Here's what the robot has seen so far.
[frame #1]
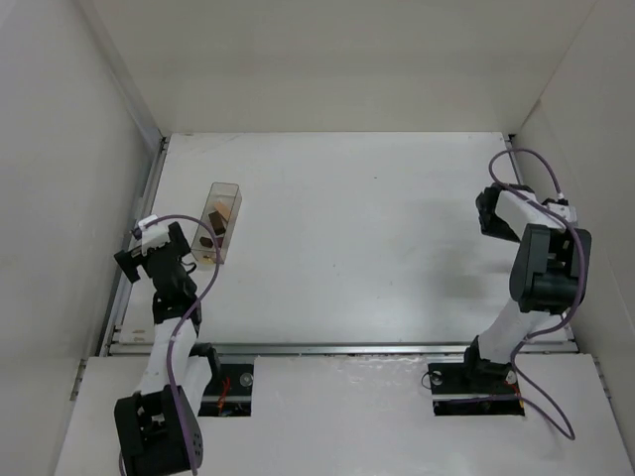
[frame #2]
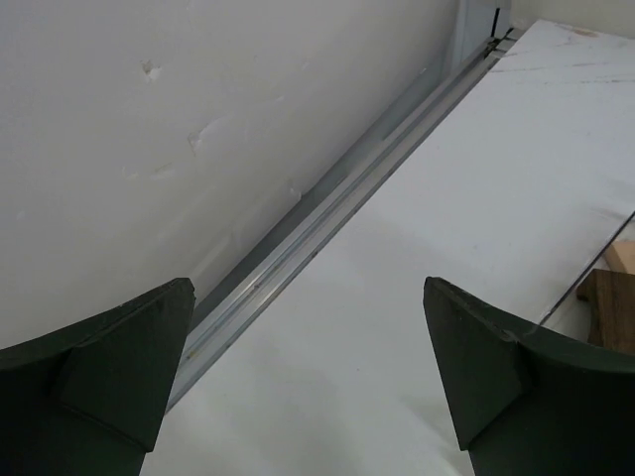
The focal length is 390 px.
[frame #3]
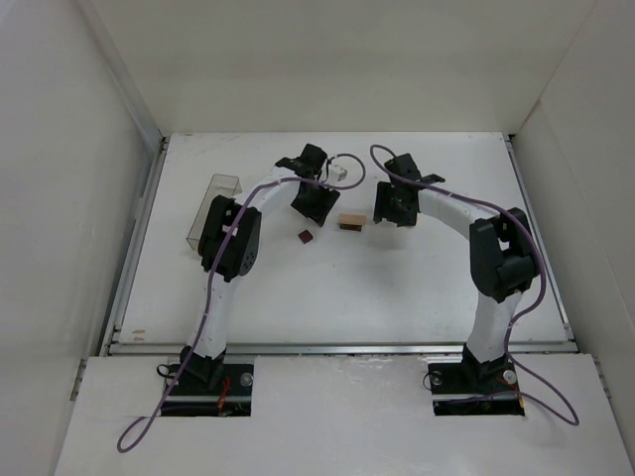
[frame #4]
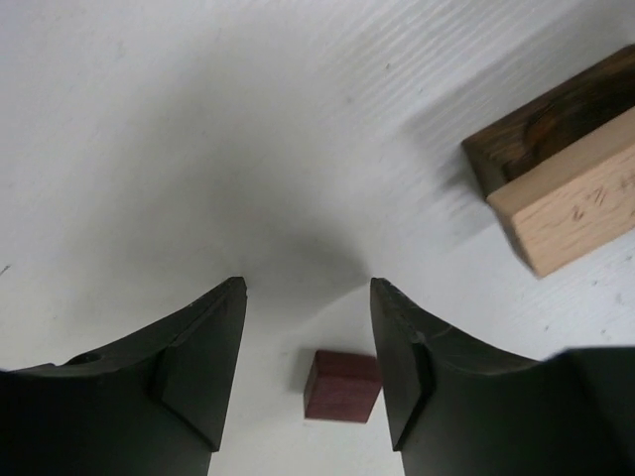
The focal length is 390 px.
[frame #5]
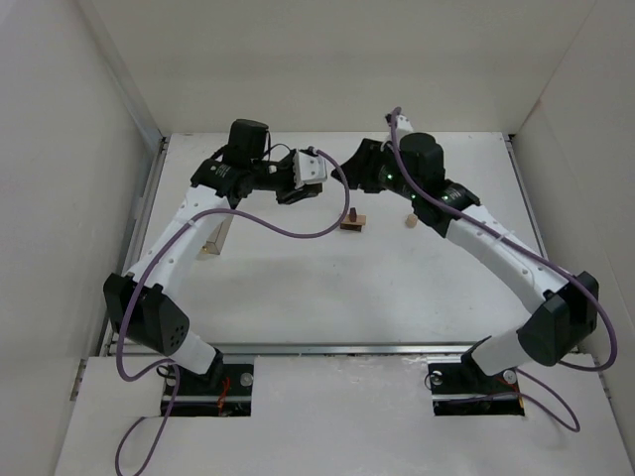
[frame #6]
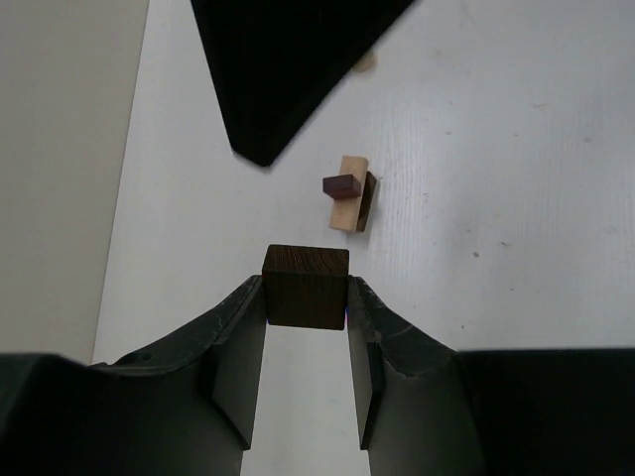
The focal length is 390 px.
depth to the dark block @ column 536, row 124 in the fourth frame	11.8cm
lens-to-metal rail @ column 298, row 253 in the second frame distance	33.8cm
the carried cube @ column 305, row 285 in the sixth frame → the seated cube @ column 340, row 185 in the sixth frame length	23.5cm
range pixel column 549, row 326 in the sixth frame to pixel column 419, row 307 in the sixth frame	11.5cm
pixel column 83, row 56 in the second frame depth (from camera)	20.7cm
